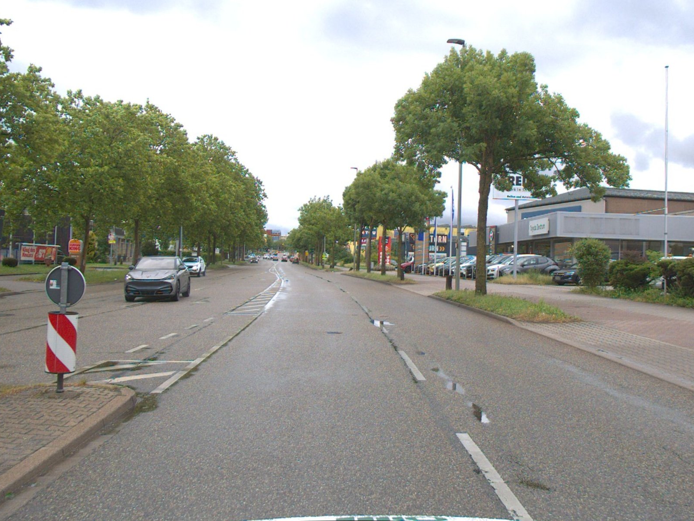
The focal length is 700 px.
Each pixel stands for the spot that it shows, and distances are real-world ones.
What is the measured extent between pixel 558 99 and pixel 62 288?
85.4 feet

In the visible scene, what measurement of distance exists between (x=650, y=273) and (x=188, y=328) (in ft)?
61.1

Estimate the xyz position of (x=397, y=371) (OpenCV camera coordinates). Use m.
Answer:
(0.73, 1.54, 10.21)

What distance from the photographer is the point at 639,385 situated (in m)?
9.03

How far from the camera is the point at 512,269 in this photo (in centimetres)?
4416

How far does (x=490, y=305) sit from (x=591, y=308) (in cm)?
318

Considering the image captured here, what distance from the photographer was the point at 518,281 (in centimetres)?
4180

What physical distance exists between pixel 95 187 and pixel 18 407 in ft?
110

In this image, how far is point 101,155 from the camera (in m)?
38.6

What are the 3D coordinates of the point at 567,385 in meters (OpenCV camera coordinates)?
(2.87, 1.55, 9.08)

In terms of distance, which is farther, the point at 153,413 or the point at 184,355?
the point at 184,355

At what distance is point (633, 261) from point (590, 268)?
98.8 inches

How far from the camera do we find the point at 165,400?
815 cm

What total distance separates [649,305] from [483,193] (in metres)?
6.46

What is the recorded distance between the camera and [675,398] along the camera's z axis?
8220 mm

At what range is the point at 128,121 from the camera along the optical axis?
4265cm

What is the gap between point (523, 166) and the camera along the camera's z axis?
82.9 ft

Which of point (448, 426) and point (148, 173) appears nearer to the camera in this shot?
point (448, 426)

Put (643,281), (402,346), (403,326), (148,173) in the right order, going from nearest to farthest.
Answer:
(402,346) → (403,326) → (643,281) → (148,173)

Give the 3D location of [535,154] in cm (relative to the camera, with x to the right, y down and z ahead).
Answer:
(646, -347, 2398)

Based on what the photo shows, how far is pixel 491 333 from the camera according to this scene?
15.5 metres

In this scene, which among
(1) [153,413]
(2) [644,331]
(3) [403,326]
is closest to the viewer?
(1) [153,413]
